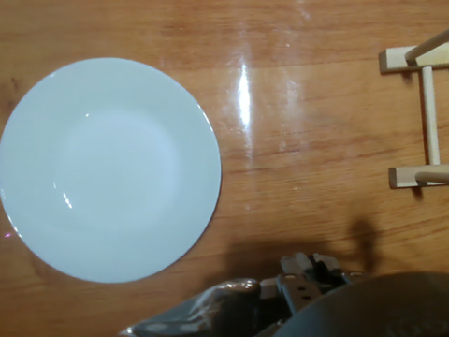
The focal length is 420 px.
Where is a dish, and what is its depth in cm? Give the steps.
Position in the image: (109, 163)
Opposite edges: (108, 58), (108, 282)
Apparent span = 282 - 58 = 224 px
True span ≈ 20.9 cm
Depth = focal length × true span / apparent span = 420 × 20.9 / 224 = 39.2 cm
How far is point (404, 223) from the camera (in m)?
0.419
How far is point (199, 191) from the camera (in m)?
0.403
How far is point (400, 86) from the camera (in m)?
0.415
